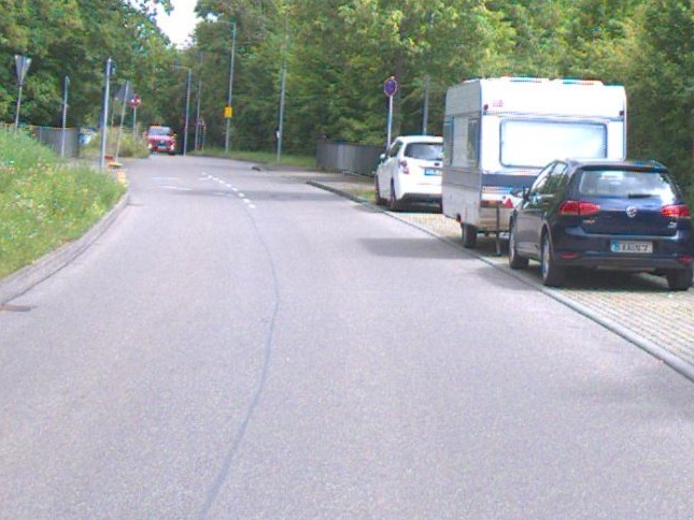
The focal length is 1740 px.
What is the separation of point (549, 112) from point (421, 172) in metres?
13.4

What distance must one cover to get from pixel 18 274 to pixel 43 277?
0.95 meters

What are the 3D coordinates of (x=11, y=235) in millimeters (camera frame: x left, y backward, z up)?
(3956, -21065, 291)

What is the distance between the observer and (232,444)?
9667 mm

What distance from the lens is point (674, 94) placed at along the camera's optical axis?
31.2 metres

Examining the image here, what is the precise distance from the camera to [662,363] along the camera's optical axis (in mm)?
13167

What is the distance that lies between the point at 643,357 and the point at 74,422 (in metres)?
5.05

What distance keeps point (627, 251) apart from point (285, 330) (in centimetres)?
567

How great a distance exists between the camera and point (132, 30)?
6758cm

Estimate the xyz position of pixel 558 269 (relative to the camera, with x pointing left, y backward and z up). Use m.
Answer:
(-2.44, -19.92, -0.11)

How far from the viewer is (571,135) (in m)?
25.0

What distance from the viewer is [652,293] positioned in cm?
1923

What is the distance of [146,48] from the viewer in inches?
2660

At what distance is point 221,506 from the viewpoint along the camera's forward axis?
7898 millimetres

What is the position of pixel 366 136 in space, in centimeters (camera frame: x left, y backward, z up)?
(-76, -6900, 466)

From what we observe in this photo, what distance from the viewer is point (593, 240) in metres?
19.5
